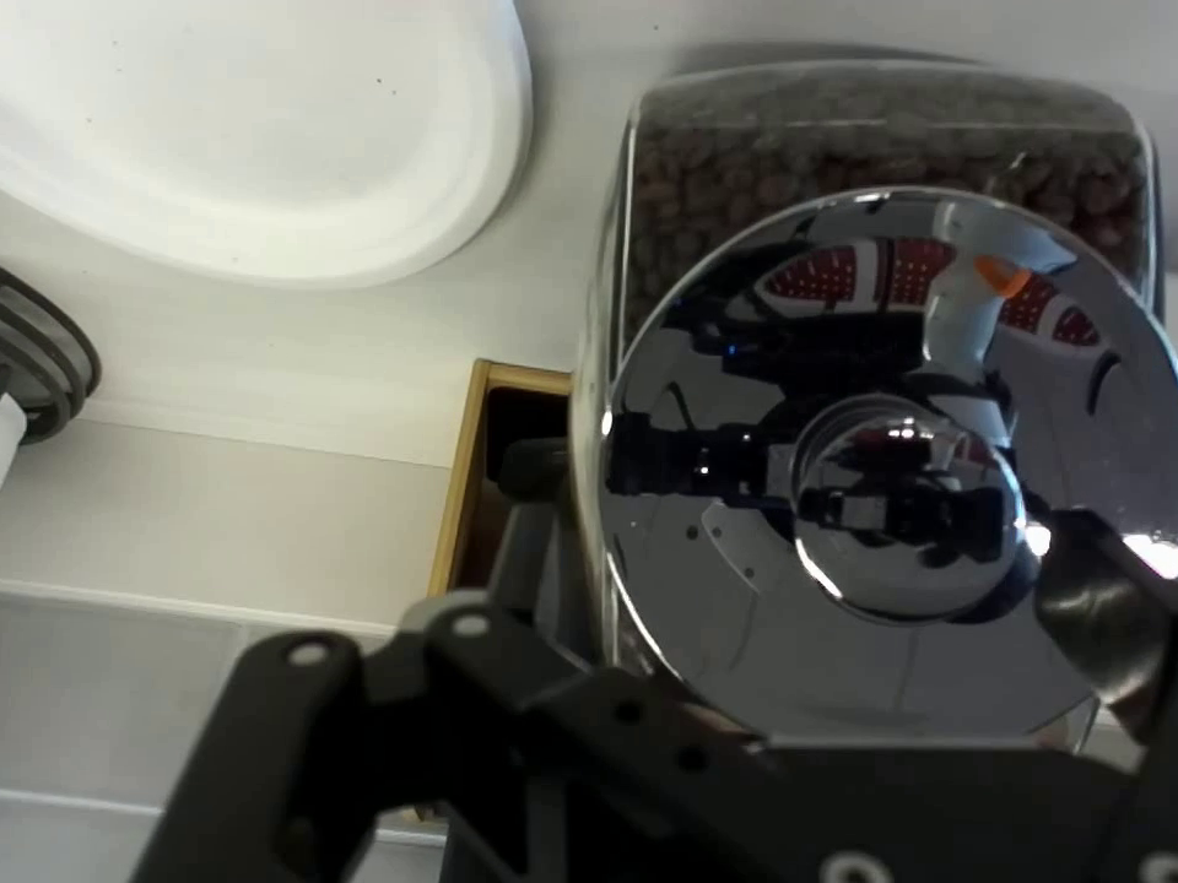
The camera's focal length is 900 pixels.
the round knob at x=906, y=498_width (m): 0.047
straight-line distance the round knob at x=906, y=498 to the lid at x=900, y=384 (m): 0.025
depth at the lid at x=900, y=384 (m): 0.193
